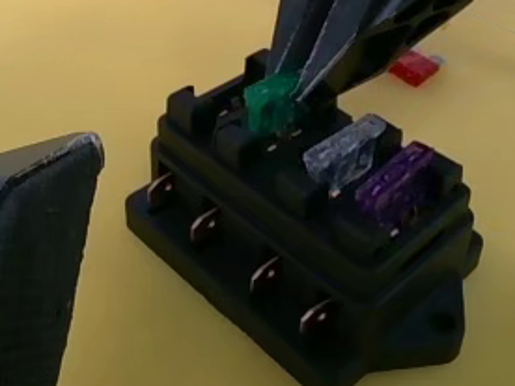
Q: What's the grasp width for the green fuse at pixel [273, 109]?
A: I'd estimate 11 mm.
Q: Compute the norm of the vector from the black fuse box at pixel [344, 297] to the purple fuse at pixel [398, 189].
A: ~22 mm
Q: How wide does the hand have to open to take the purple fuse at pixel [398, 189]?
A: The purple fuse at pixel [398, 189]: about 11 mm.
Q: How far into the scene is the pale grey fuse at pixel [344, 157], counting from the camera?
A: About 141 mm from the camera.
